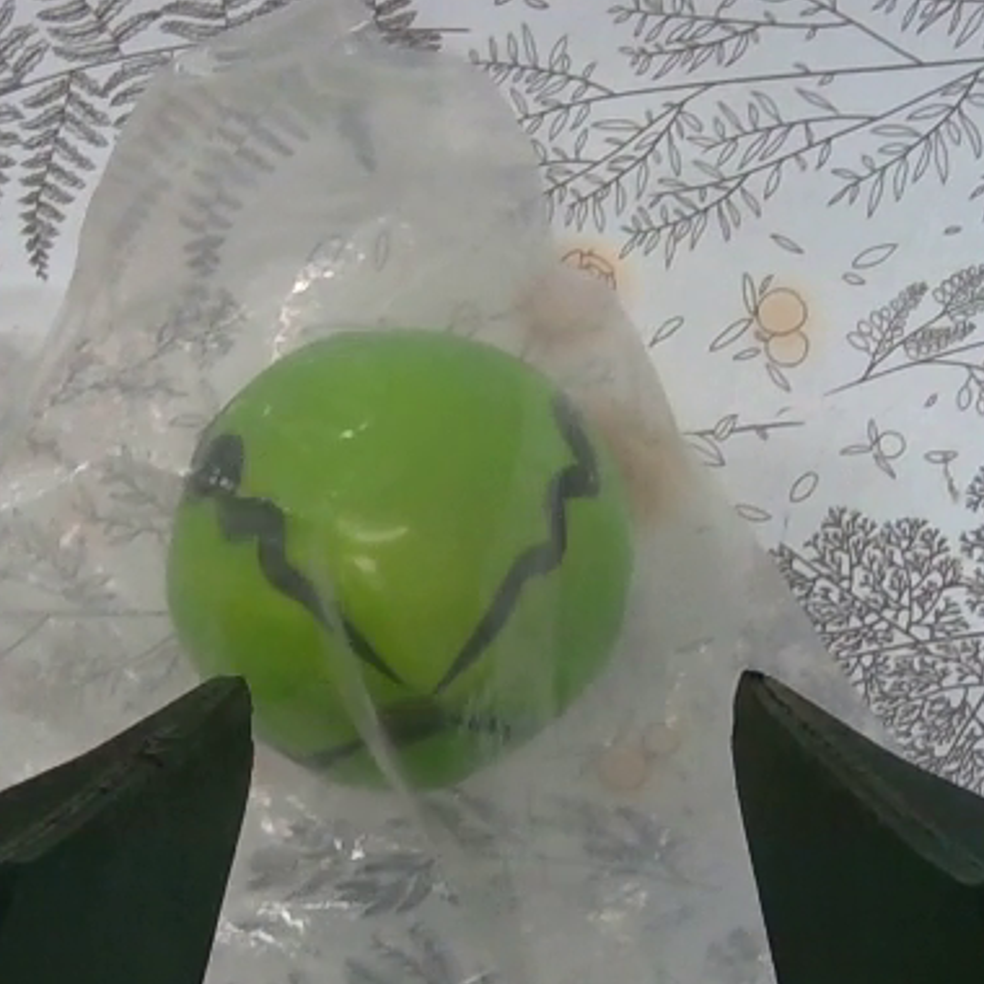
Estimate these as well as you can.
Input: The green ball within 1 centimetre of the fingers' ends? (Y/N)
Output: N
